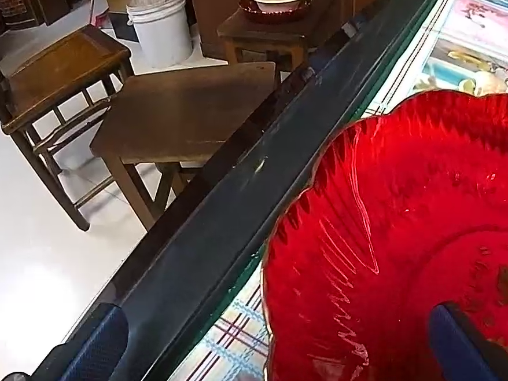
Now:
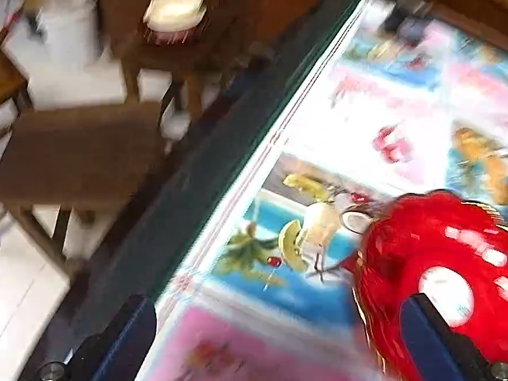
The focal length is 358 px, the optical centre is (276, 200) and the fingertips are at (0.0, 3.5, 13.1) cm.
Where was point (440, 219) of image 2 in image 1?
out of view
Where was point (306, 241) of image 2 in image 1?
[483, 92]
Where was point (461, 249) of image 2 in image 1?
out of view
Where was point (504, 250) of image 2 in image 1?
out of view
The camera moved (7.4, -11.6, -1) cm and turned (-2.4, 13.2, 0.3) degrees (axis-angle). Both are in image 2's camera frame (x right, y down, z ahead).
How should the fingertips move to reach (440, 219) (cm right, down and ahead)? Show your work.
Same point in image 1: out of view, so can't triangulate
Depth by eye ≈ 24.8 cm
Right of the camera ≈ 12.2 cm
Down from the camera ≈ 1.4 cm
Offset = (right, down, depth) - fingertips = (12.2, 1.4, 24.8) - (0.0, 3.5, 13.1) = (12.2, -2.1, 11.7) cm
Is that point where the fingertips would close? no
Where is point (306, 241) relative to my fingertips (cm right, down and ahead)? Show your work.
Same point in image 1: (483, 92)
Lens distortion: too large to triangulate
Depth by eye ≈ 25.3 cm
Right of the camera = (x - centre x) · depth / focal length = (306 - 276) · 25.3 / 358 = 2.1 cm
Down from the camera = (y - centre y) · depth / focal length = (241 - 200) · 25.3 / 358 = 2.9 cm
Offset = (right, down, depth) - fingertips = (2.1, 2.9, 25.3) - (0.0, 3.5, 13.1) = (2.1, -0.6, 12.2) cm
Is that point where the fingertips would close? no
